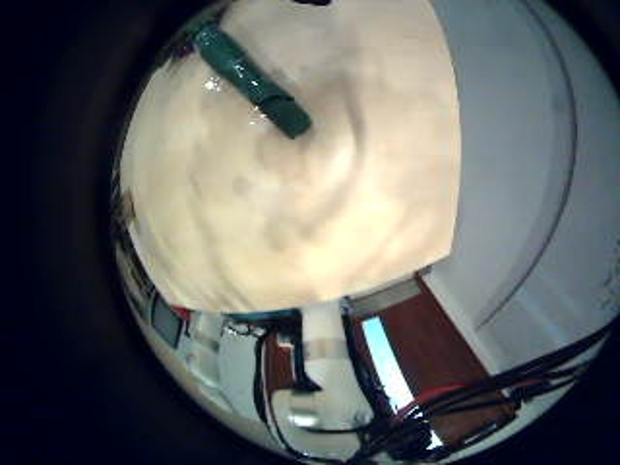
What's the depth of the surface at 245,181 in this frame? The camera is 145 mm from the surface at 245,181.
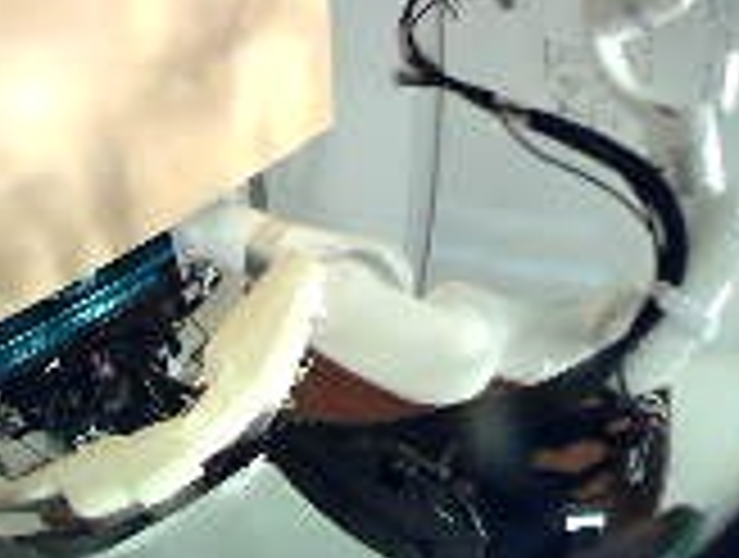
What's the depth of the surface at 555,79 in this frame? The camera is 864 mm from the surface at 555,79.
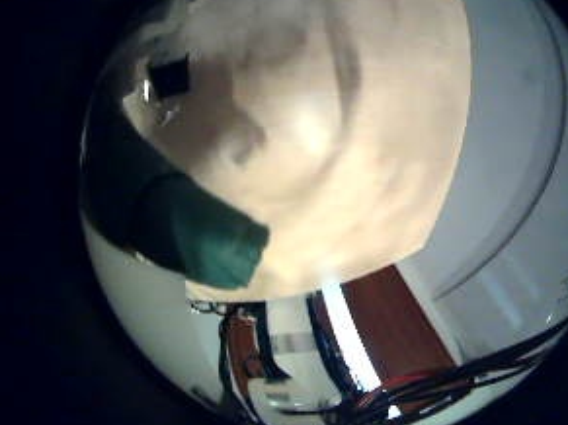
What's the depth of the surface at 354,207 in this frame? The camera is 143 mm from the surface at 354,207.
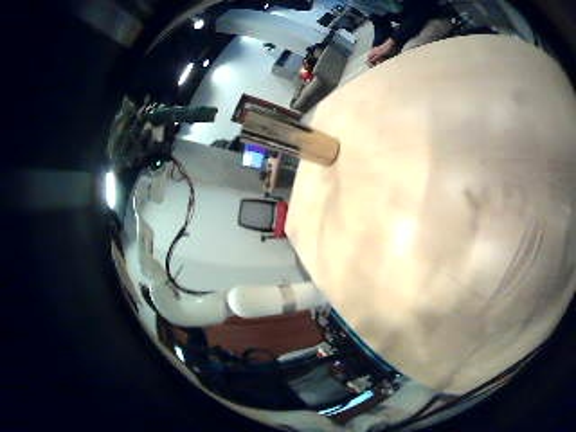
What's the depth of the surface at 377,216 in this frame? The camera is 260 mm from the surface at 377,216.
